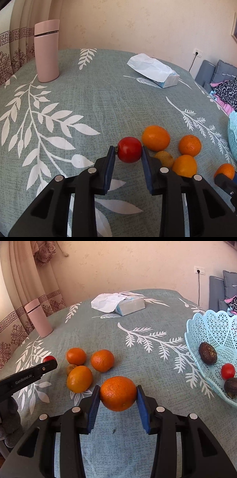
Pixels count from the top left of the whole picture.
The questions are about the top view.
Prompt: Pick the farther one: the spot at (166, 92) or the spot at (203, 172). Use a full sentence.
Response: Looking at the spot at (166, 92) and the spot at (203, 172), the one further back is the spot at (166, 92).

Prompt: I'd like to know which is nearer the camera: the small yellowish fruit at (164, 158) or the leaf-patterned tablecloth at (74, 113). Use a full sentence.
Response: Of the leaf-patterned tablecloth at (74, 113) and the small yellowish fruit at (164, 158), the one nearer the lens is the small yellowish fruit.

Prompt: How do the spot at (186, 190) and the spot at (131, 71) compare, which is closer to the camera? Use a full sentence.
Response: Of the spot at (131, 71) and the spot at (186, 190), the one nearer the lens is the spot at (186, 190).

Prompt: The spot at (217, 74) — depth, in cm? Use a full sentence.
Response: The depth at the spot at (217, 74) is 98.8 centimetres.

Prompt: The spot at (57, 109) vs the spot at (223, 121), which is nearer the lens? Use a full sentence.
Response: For the spot at (57, 109) versus the spot at (223, 121), closer to the camera is the spot at (57, 109).

